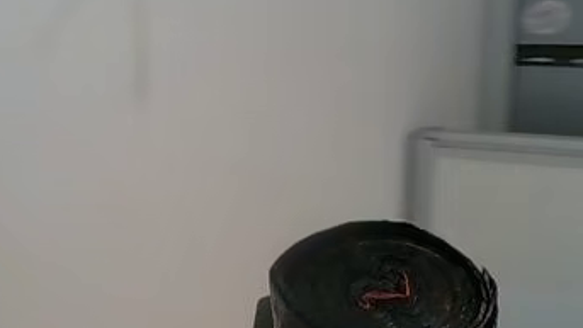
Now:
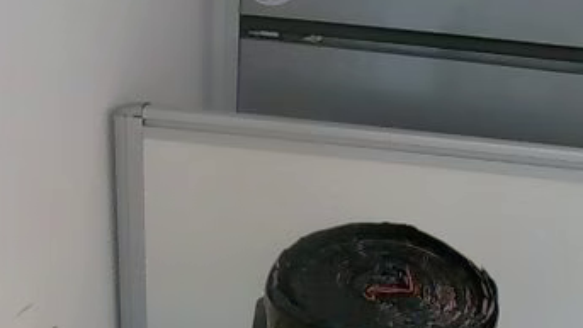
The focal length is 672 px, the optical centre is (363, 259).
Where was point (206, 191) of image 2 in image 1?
[488, 201]
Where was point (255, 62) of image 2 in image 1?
[529, 84]
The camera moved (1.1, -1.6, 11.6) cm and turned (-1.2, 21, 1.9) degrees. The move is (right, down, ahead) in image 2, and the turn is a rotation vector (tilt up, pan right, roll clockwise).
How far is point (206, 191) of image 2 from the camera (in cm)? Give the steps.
Same point in image 1: (488, 201)
Lens distortion: small
Corrected for the turn = (488, 201) rotated by (1.2, -21, -1.9) degrees = (237, 187)
Disparity in x = 237 - 206 = 31 px
Pixels from centre = 237 - 363 = -126 px
Depth = (focal length * move right - pixels from centre * move ahead) / disparity = (672 * 1.1 - (-126) * 11.6) / 31 = (739.2 - (-1461.6)) / 31 = 2200.8 / 31 = 71.0 cm
